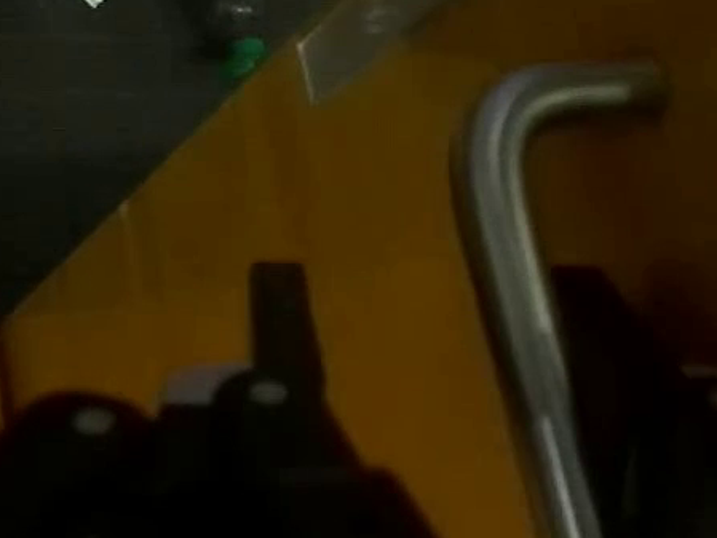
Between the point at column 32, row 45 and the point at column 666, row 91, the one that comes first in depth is the point at column 666, row 91.
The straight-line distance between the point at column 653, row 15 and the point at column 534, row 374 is 5.5 centimetres.
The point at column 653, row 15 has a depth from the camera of 16.6 centimetres.
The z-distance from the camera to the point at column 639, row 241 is 17.0 centimetres.
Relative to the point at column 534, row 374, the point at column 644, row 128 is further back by 2.2 centimetres.
